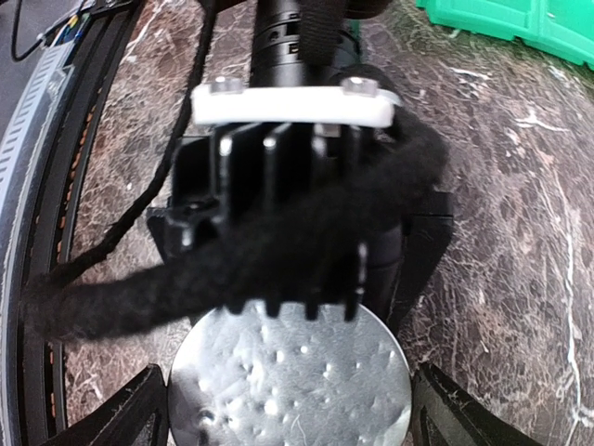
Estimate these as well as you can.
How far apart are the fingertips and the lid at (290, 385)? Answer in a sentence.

From the end effector fingertips to the lid at (290, 385) it is 0.2 centimetres.

